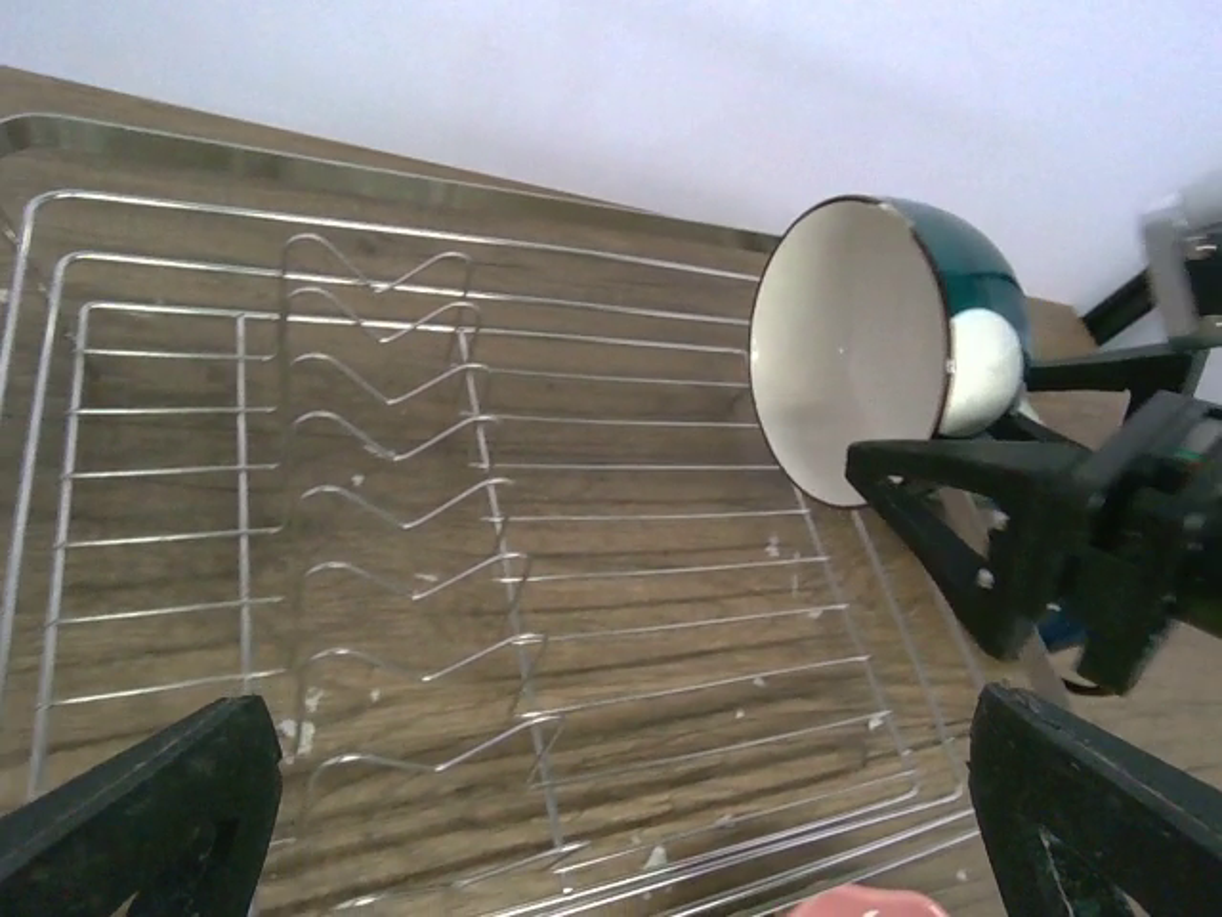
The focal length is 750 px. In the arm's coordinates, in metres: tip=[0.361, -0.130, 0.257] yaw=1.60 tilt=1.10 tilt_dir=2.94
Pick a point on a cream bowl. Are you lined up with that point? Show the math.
Cream bowl: pixel (850, 344)
Where the gripper would land if lowered vertically: (365, 905)
Offset right in the image ≈ 0.144 m
Offset up in the image ≈ 0.198 m
Image right, in the arm's axes = (cos(yaw), sin(yaw)) = (cos(1.60), sin(1.60)) = (-0.029, 1.000)
Image up, in the arm's axes = (-sin(yaw), cos(yaw)) = (-1.000, -0.029)
Move = offset right × image right + offset up × image up = 0.144 × (-0.029, 1.000) + 0.198 × (-1.000, -0.029) = (-0.202, 0.138) m
Goal = tip + move = (0.361, -0.130) + (-0.202, 0.138) = (0.159, 0.008) m
Distance to move = √((-0.202)² + 0.138²) = 0.245 m
Lined up (within 0.02 m)? 0.245 ≥ 0.02, so no
